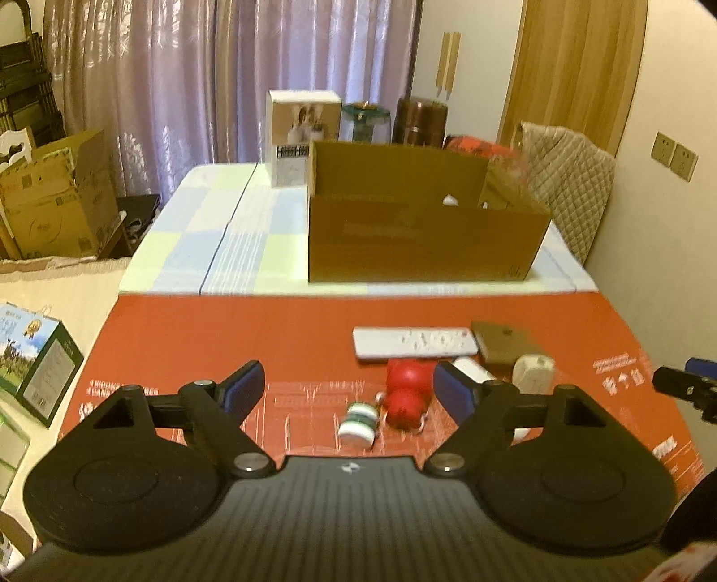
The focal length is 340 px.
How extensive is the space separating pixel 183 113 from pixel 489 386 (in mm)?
1650

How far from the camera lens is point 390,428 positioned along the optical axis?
0.288 m

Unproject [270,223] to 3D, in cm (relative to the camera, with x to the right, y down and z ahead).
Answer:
(-13.0, -10.0, 53.4)

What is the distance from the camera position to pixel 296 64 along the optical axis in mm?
1225

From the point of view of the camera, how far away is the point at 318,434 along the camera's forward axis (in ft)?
0.913

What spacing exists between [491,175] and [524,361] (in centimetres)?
37.5

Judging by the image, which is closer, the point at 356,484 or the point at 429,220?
the point at 356,484

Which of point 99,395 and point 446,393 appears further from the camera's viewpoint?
point 99,395

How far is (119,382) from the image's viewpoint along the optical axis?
28.2cm

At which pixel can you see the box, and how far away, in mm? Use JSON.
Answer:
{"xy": [425, 237], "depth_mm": 398}

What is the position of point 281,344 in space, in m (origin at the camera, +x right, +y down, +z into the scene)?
(-0.075, 0.065, 0.356)

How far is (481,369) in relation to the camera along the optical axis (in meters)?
0.325

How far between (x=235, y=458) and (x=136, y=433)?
25 millimetres

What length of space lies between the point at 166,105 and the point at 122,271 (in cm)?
92.7

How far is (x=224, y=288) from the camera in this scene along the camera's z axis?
411 millimetres

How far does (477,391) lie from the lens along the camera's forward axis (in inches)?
3.87

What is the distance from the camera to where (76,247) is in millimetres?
856
